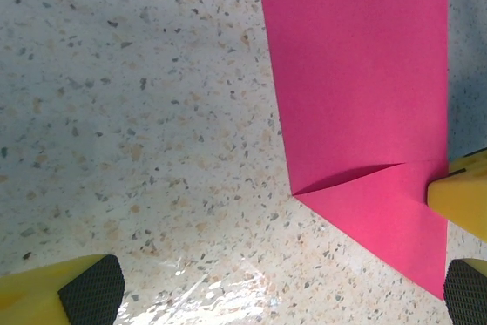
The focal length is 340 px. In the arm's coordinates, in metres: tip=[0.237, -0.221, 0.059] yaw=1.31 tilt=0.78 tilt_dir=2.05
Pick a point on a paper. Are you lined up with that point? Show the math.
Paper: pixel (366, 97)
Going straight down, the gripper lands at: (208, 236)
Error right in the picture ≈ 0.080 m
Error up in the picture ≈ 0.063 m
Picture right, in the arm's axes = (cos(yaw), sin(yaw)) = (cos(1.31), sin(1.31)) = (0.258, 0.966)
Picture up, in the arm's axes = (-sin(yaw), cos(yaw)) = (-0.966, 0.258)
Move = error right · picture right + error up · picture up = 0.080 · (0.258, 0.966) + 0.063 · (-0.966, 0.258) = (-0.040, 0.094) m
Goal = tip + move = (0.237, -0.221) + (-0.040, 0.094) = (0.197, -0.127) m
Length of the move = √((-0.040)² + 0.094²) = 0.102 m
Lined up (within 0.02 m)? 0.102 ≥ 0.02, so no
